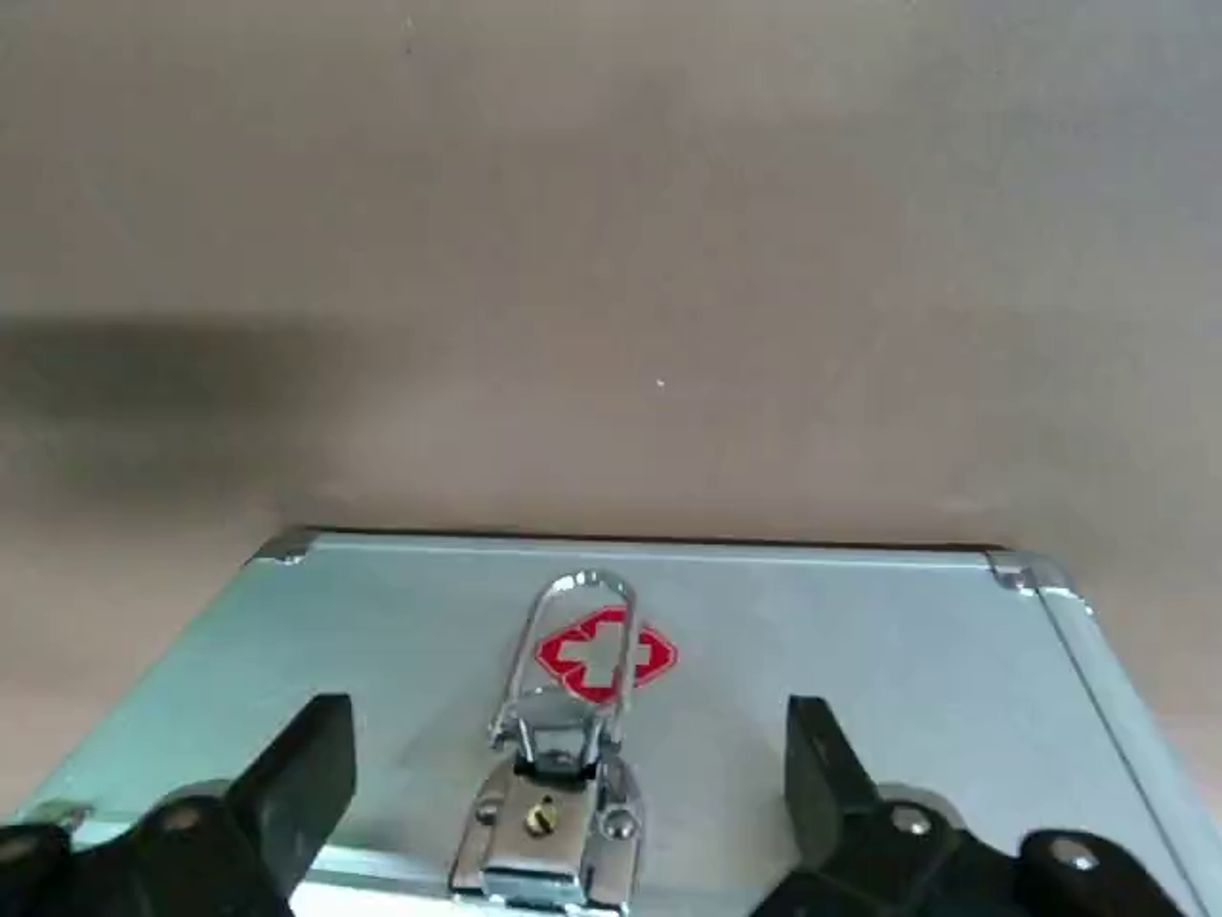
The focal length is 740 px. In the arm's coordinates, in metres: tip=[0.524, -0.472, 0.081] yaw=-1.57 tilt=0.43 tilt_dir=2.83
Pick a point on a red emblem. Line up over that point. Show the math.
Red emblem: at (566, 654)
Spot straight below the gripper: (575, 709)
Error right in the image: about -0.007 m
Error up in the image: about -0.006 m (measured parallel to the ground, though from here the point appears above the landing spot)
Image right, in the arm's axes = (cos(yaw), sin(yaw)) = (cos(-1.57), sin(-1.57)) = (0.001, -1.000)
Image up, in the arm's axes = (-sin(yaw), cos(yaw)) = (1.000, 0.001)
Move = error right * image right + error up * image up = -0.007 * (0.001, -1.000) + (-0.006) * (1.000, 0.001) = (-0.006, 0.007) m
Target = tip + move = (0.524, -0.472) + (-0.006, 0.007) = (0.518, -0.465) m
Length of the move = sqrt((-0.006)^2 + 0.007^2) = 0.009 m
Lined up before the move (within 0.02 m)? 0.009 < 0.02, so yes
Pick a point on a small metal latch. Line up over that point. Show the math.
Small metal latch: at (558, 812)
Spot straight below the gripper: (575, 709)
Error right in the image: about 0.002 m
Error up in the image: about 0.004 m
Image right, in the arm's axes = (cos(yaw), sin(yaw)) = (cos(-1.57), sin(-1.57)) = (0.001, -1.000)
Image up, in the arm's axes = (-sin(yaw), cos(yaw)) = (1.000, 0.001)
Move = error right * image right + error up * image up = 0.002 * (0.001, -1.000) + 0.004 * (1.000, 0.001) = (0.004, -0.002) m
Target = tip + move = (0.524, -0.472) + (0.004, -0.002) = (0.528, -0.474) m
Length of the move = sqrt(0.004^2 + (-0.002)^2) = 0.004 m
Lined up before the move (within 0.02 m)? 0.004 < 0.02, so yes
